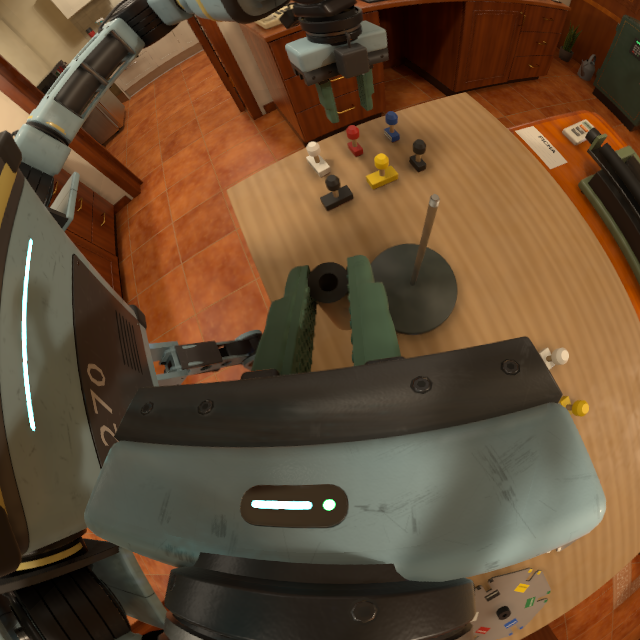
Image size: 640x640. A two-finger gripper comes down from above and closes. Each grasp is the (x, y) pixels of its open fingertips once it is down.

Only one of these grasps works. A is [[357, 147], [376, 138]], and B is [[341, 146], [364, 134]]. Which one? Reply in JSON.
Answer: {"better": "B", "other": "slips"}

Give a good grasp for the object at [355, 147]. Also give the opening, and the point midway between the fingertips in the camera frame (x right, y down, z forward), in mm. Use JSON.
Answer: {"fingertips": [[343, 144], [363, 136]], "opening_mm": 42, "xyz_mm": [60, -324, 465]}

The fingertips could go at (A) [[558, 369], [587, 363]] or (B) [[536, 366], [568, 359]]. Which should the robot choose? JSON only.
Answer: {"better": "B", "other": "finger_hits_object"}

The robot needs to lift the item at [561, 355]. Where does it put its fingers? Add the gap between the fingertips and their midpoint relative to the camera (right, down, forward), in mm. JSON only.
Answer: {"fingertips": [[550, 342], [554, 373]], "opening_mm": 44, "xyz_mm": [329, 54, 327]}

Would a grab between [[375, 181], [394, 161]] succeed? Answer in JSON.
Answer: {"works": true}

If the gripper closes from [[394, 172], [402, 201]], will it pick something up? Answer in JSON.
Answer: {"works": false, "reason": "finger_hits_object"}

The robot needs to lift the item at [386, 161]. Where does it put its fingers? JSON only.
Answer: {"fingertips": [[368, 170], [394, 170]]}

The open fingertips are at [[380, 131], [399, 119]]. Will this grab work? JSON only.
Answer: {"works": true}

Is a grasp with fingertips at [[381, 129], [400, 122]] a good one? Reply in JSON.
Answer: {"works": true}

